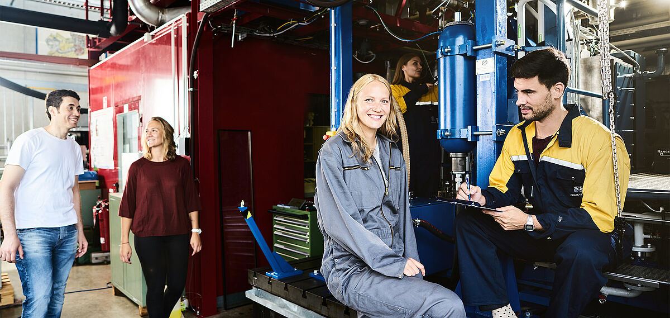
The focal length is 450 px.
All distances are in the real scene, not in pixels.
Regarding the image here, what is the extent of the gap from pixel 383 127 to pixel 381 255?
63 cm

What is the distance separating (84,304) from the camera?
14.3 feet

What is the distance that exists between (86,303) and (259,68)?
2.87 meters

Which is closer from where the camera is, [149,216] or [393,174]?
[393,174]

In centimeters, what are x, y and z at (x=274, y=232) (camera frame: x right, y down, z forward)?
(-59, 72, 439)

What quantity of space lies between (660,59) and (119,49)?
264 inches

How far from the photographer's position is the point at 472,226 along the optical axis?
2.23 meters

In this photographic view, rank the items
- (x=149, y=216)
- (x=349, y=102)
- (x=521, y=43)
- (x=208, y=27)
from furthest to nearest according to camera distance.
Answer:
(x=208, y=27) → (x=149, y=216) → (x=521, y=43) → (x=349, y=102)

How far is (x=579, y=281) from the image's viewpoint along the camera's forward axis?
192cm

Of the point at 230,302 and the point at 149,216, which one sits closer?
the point at 149,216

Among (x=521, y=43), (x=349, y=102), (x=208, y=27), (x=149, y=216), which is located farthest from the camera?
(x=208, y=27)

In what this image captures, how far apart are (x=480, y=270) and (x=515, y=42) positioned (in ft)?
4.39

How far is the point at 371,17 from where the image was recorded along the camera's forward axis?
4.13 meters

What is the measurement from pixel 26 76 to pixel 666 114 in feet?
29.3

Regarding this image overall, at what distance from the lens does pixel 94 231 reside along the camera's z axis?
6.05 meters

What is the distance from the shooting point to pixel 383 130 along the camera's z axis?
218cm

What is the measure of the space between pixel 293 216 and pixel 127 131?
2463mm

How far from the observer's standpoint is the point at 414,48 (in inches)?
205

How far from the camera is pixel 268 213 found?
4.58 meters

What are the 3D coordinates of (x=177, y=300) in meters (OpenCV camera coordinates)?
(-1.15, 1.04, 3.30)

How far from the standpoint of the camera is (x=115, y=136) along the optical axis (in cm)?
559

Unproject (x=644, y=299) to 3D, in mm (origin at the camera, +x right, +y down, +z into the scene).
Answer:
(1778, 810, 2588)

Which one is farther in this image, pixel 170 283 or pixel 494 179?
pixel 170 283
